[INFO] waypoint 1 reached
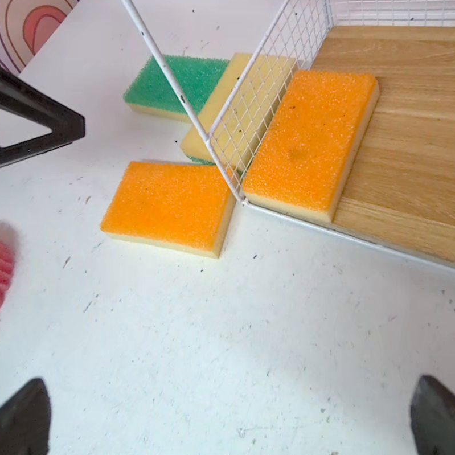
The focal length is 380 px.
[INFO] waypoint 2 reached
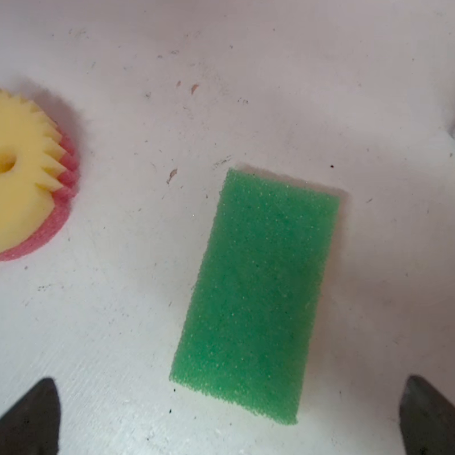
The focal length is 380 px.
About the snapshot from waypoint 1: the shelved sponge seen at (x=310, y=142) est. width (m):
0.071
